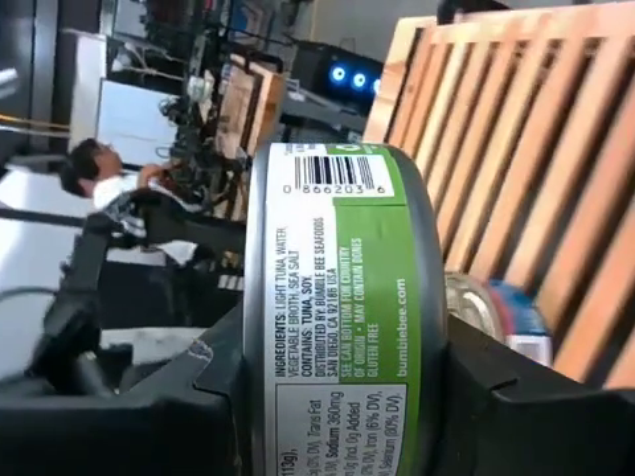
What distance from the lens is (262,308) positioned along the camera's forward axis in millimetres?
77

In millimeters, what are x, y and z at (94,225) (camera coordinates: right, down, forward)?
(-309, -17, 579)

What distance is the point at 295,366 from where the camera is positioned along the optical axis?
0.075 m

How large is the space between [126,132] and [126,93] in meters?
0.384

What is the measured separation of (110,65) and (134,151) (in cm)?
85.1

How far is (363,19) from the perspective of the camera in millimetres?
2816

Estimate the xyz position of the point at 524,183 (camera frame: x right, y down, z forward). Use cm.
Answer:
(13.4, -3.6, 28.5)

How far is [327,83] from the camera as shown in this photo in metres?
2.213

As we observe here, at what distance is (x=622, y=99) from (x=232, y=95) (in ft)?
7.119

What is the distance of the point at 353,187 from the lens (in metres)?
0.089

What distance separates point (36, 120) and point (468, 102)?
15.491 ft

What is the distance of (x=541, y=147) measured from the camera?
0.914ft

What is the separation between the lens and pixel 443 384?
0.073 m

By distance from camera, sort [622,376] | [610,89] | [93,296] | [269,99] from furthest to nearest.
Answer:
[269,99], [93,296], [610,89], [622,376]

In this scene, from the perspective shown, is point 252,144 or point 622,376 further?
point 252,144

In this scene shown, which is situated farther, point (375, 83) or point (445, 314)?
point (375, 83)

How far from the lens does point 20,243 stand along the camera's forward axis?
136.74 inches

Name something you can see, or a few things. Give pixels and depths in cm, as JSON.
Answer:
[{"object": "green-labelled can", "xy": [331, 317], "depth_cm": 7.6}]
